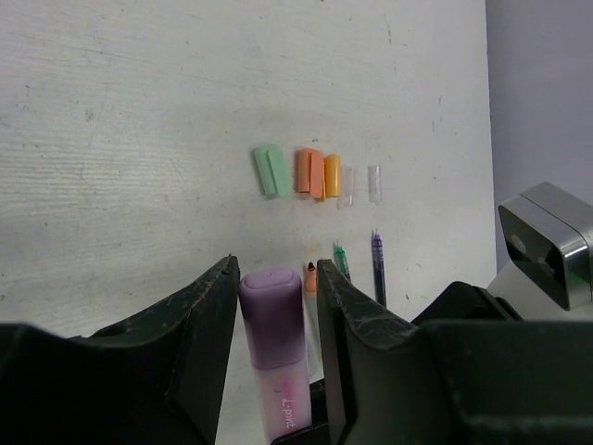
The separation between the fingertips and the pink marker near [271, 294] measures 1.8 centimeters.
